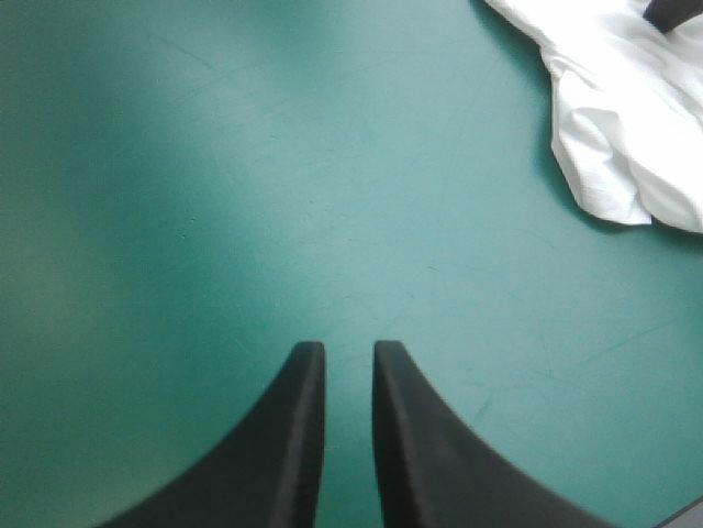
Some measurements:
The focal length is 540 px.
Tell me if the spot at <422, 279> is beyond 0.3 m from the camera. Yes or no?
yes
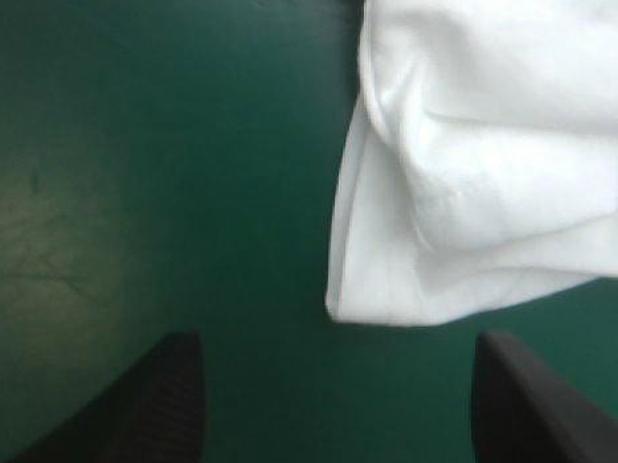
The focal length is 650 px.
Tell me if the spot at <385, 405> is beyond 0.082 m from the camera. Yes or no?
yes
